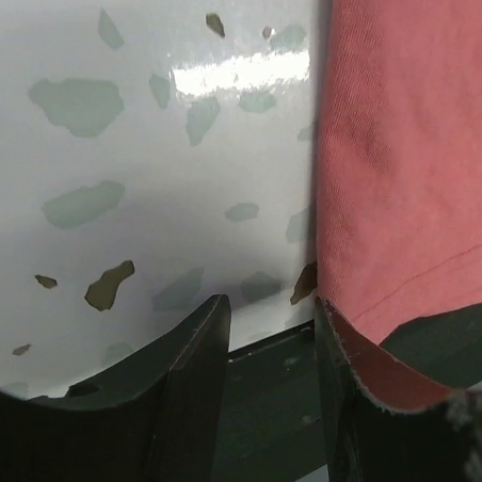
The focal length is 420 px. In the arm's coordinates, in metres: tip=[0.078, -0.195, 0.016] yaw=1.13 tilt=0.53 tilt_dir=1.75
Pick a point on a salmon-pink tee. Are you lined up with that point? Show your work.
Salmon-pink tee: at (472, 141)
Spot straight below the gripper: (260, 287)
Offset right in the image ≈ 0.094 m
Offset up in the image ≈ 0.044 m
Image right, in the arm's axes = (cos(yaw), sin(yaw)) = (cos(1.13), sin(1.13)) = (0.427, 0.904)
Image up, in the arm's axes = (-sin(yaw), cos(yaw)) = (-0.904, 0.427)
Move = offset right · image right + offset up · image up = 0.094 · (0.427, 0.904) + 0.044 · (-0.904, 0.427) = (0.000, 0.104) m
Goal = tip + move = (0.078, -0.195) + (0.000, 0.104) = (0.078, -0.091) m
Length of the move = √(0.000² + 0.104²) = 0.104 m
Lined up (within 0.02 m)? 0.104 ≥ 0.02, so no
